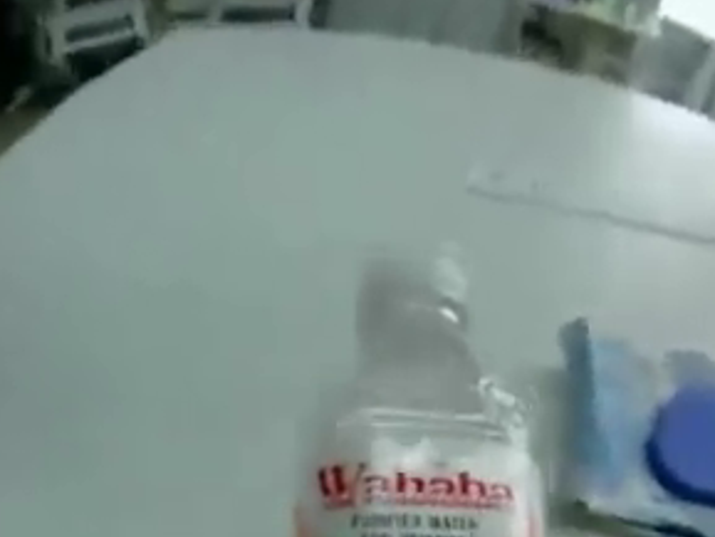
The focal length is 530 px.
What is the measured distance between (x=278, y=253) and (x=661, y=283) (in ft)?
0.931

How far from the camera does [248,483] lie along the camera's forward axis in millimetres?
200

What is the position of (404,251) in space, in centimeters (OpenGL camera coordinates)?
(3.1, 1.1, -34.5)

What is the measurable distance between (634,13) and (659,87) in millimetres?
748

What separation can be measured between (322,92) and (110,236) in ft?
1.144

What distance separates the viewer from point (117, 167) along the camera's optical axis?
0.414 meters

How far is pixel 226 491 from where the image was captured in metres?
0.196

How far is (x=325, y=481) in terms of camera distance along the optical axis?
87 mm

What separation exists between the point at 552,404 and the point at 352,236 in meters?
0.172

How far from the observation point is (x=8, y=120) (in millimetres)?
2609

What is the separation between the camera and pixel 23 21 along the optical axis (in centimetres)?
252.5

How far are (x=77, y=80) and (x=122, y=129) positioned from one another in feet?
9.309

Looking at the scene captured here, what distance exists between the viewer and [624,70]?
2.708 metres

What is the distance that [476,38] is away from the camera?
1178 mm

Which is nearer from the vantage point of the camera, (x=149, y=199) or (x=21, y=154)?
(x=149, y=199)

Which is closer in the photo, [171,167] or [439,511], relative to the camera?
[439,511]

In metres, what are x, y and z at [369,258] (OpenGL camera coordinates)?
(0.008, 0.006, -0.335)

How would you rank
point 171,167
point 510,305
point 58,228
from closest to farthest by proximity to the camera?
point 510,305
point 58,228
point 171,167

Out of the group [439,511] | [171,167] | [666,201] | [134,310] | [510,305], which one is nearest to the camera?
[439,511]

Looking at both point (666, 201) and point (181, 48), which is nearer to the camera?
point (666, 201)

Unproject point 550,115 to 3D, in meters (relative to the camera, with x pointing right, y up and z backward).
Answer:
(0.251, 0.212, -0.650)

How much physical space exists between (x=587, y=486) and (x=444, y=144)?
1.236 feet

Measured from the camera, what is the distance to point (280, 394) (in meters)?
0.240
